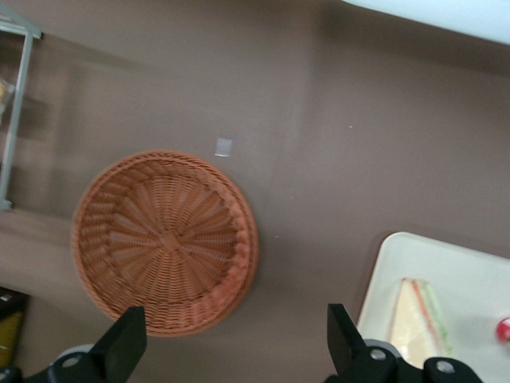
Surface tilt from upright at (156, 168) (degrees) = 32
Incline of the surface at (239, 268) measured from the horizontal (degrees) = 55
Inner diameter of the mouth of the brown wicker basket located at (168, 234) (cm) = 27.5
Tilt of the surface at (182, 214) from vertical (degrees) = 89
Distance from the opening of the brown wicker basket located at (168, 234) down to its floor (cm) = 4.8
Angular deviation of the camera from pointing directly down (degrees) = 3
